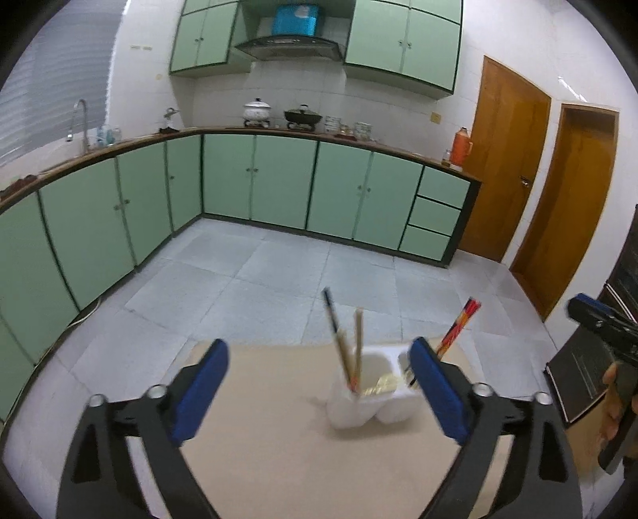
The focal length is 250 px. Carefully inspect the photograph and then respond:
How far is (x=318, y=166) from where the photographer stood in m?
1.582

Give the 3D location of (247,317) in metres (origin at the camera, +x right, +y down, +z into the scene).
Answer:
(-0.345, 0.223, 1.143)

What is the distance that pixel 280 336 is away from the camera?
108.0 centimetres

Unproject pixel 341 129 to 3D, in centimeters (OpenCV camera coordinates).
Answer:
(16.8, -103.0, 155.9)

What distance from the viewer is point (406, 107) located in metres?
1.644

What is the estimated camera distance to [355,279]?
153.5cm

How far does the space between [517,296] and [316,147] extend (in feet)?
7.046

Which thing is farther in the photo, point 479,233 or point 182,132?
point 479,233

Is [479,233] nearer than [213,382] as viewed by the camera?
No

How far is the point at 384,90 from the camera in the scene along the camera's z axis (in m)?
1.598

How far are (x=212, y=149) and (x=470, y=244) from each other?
8.426ft

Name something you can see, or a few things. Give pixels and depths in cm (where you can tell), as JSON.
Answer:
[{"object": "white two-compartment holder", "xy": [371, 399], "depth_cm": 25.4}, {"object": "dark appliance", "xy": [578, 371]}, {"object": "beige table", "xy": [278, 439], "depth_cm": 29.2}, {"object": "black chopstick", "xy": [330, 310]}]

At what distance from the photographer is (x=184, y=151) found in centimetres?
143.4

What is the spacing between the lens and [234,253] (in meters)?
1.575

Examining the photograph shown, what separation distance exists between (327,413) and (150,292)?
1.252 metres

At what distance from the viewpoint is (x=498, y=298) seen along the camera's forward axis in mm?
1619

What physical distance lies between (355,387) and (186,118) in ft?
8.826

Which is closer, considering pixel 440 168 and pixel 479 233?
pixel 440 168
